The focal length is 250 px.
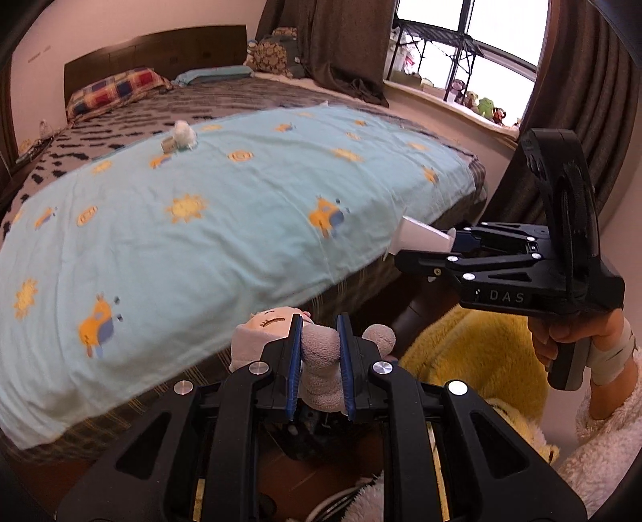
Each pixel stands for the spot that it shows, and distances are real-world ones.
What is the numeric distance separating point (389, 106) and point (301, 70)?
27.95 inches

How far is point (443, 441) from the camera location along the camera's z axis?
0.052 metres

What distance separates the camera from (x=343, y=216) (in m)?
0.308

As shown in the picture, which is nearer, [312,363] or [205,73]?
[312,363]

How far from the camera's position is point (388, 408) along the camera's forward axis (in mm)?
60

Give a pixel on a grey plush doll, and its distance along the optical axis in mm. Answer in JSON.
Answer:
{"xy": [321, 355], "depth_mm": 103}

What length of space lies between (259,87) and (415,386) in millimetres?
1431

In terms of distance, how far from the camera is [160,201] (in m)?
0.287

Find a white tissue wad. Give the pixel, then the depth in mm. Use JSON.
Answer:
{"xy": [185, 135], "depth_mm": 392}

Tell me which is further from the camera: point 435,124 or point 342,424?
point 435,124

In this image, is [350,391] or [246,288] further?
[246,288]

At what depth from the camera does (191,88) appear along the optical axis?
1.045 meters

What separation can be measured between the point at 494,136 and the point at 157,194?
1.271 meters

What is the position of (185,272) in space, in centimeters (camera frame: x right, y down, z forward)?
(-13.3, 1.3, 21.7)

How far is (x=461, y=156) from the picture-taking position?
61.6 centimetres

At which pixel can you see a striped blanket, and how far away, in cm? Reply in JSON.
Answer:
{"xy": [133, 121], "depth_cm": 62.6}

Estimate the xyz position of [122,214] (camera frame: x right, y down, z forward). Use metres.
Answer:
(-0.277, -0.061, 0.258)

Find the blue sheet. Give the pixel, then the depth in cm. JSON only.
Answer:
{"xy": [201, 225], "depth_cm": 25.8}

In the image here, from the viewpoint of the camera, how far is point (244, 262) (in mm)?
239

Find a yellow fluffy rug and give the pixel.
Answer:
(482, 361)

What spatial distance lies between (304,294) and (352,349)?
179 mm

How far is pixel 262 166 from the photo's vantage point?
0.368 meters
